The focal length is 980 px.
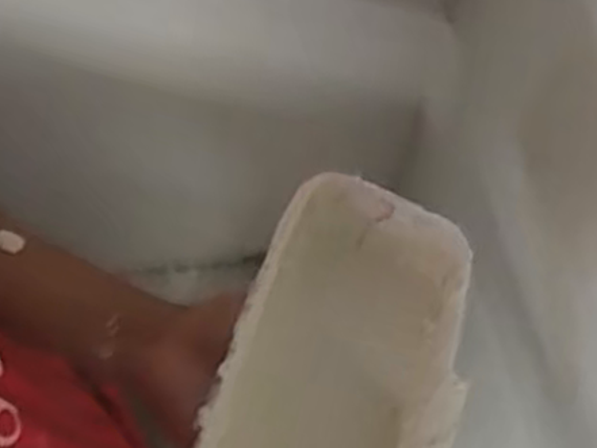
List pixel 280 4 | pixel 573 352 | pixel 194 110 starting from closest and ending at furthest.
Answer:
pixel 573 352 → pixel 280 4 → pixel 194 110

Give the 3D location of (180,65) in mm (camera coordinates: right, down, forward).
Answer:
(-132, -176, 1096)

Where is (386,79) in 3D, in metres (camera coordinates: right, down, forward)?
(0.096, -0.158, 1.080)

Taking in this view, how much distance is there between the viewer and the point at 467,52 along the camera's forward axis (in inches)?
40.44

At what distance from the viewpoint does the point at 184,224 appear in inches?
49.00

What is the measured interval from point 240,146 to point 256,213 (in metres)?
0.098

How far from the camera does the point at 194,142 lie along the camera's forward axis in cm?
117.3

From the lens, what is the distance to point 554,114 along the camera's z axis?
1031 mm

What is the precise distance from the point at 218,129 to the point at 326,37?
189 millimetres

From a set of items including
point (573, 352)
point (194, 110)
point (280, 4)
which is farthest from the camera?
point (194, 110)

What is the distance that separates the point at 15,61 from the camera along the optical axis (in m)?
1.084

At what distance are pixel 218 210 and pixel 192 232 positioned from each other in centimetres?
4.7

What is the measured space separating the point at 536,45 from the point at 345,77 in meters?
0.210

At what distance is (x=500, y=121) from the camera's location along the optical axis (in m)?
1.064

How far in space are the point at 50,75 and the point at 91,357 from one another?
672 mm

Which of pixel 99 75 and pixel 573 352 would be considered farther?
pixel 99 75

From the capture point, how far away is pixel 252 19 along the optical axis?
3.406 ft

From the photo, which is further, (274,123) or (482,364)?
(274,123)

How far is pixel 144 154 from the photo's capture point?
3.880 feet

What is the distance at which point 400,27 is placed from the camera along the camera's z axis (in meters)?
1.023

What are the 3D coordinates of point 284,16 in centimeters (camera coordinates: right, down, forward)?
(-1.4, -21.6, 103.1)

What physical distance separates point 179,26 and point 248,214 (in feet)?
0.918
